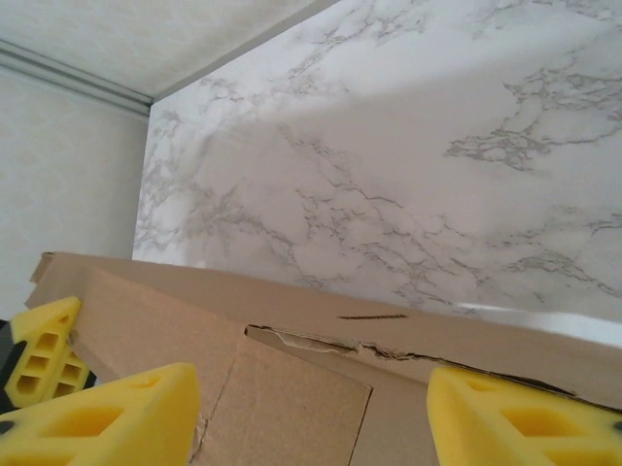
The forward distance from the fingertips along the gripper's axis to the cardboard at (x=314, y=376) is 2cm.
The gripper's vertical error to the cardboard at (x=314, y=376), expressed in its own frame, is 2cm down.
